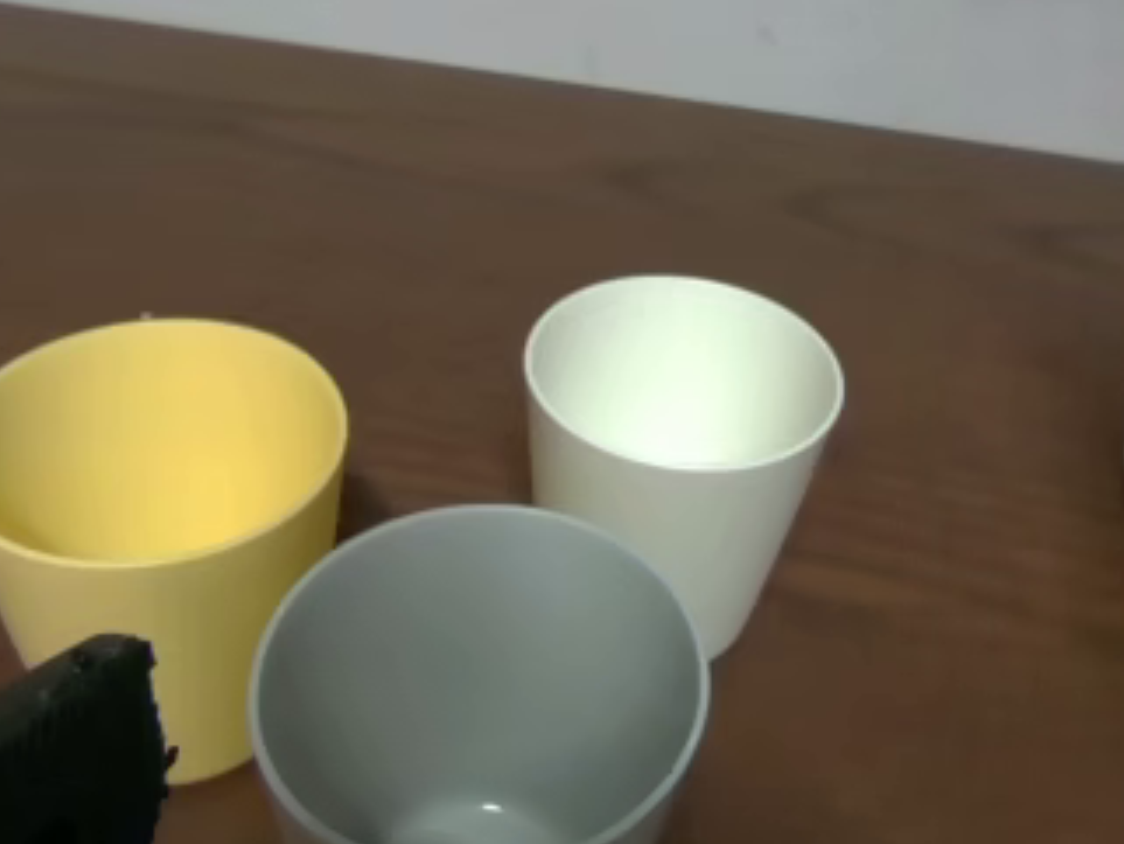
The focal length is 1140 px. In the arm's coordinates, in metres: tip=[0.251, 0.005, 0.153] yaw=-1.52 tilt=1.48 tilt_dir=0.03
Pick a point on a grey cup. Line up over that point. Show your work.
Grey cup: at (481, 674)
Where the gripper would land: below the picture
Offset right in the picture ~ -0.023 m
Offset up in the picture ~ 0.098 m
Picture right, in the arm's axes = (cos(yaw), sin(yaw)) = (cos(-1.52), sin(-1.52)) = (0.051, -0.999)
Picture up, in the arm's axes = (-sin(yaw), cos(yaw)) = (0.999, 0.051)
Move = offset right * picture right + offset up * picture up = -0.023 * (0.051, -0.999) + 0.098 * (0.999, 0.051) = (0.097, 0.028) m
Target = tip + move = (0.251, 0.005) + (0.097, 0.028) = (0.348, 0.033) m
Distance to move = sqrt(0.097**2 + 0.028**2) = 0.101 m
Lined up before moving (within 0.02 m)? 0.101 >= 0.02, so no
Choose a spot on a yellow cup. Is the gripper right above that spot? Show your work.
Yellow cup: at (148, 443)
Where the gripper would land: below the picture
Offset right in the picture ~ -0.110 m
Offset up in the picture ~ 0.146 m
Picture right, in the arm's axes = (cos(yaw), sin(yaw)) = (cos(-1.52), sin(-1.52)) = (0.051, -0.999)
Picture up, in the arm's axes = (-sin(yaw), cos(yaw)) = (0.999, 0.051)
Move = offset right * picture right + offset up * picture up = -0.110 * (0.051, -0.999) + 0.146 * (0.999, 0.051) = (0.140, 0.117) m
Target = tip + move = (0.251, 0.005) + (0.140, 0.117) = (0.391, 0.122) m
Distance to move = sqrt(0.140**2 + 0.117**2) = 0.182 m
Lined up (within 0.02 m)? 0.182 >= 0.02, so no
